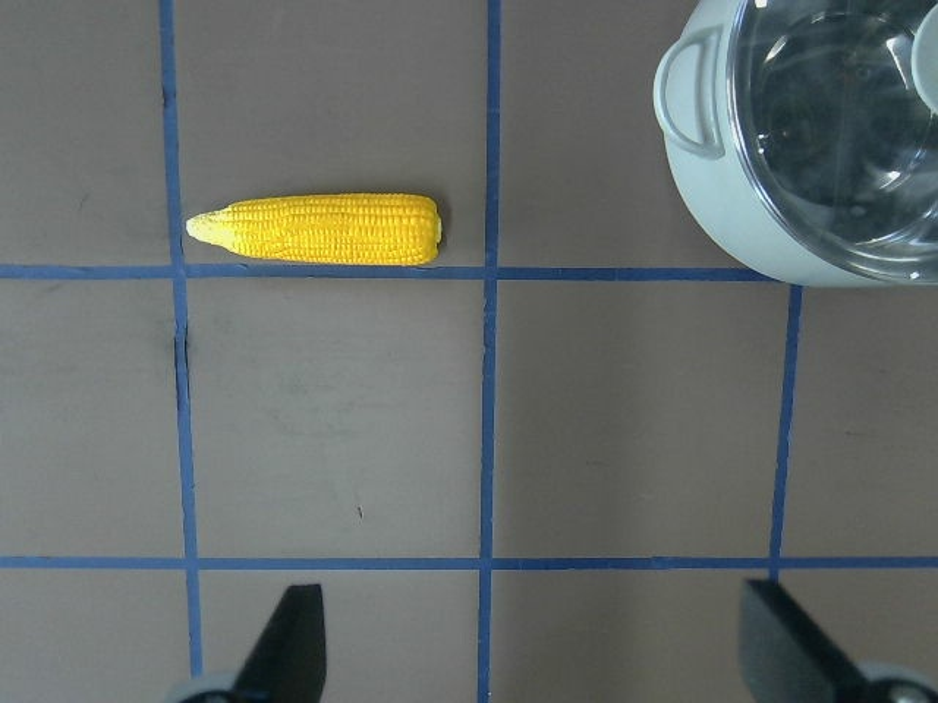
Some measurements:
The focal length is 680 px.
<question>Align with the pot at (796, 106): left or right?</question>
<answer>Right</answer>
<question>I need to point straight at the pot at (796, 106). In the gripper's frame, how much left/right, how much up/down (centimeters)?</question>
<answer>Right by 21.1 centimeters and up by 19.5 centimeters</answer>
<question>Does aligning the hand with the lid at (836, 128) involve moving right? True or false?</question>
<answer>True</answer>
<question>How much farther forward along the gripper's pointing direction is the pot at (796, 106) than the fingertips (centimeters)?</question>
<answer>Roughly 32.7 centimeters</answer>
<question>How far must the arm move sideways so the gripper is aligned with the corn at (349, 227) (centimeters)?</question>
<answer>Left by 9.9 centimeters</answer>
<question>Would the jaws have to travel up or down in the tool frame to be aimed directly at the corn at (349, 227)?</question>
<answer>Up</answer>
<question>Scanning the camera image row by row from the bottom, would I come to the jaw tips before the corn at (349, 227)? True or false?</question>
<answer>True</answer>
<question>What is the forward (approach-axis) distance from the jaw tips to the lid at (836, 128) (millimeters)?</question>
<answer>Roughly 328 millimeters</answer>
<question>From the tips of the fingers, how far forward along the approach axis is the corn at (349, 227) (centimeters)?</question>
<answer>Roughly 32.8 centimeters</answer>
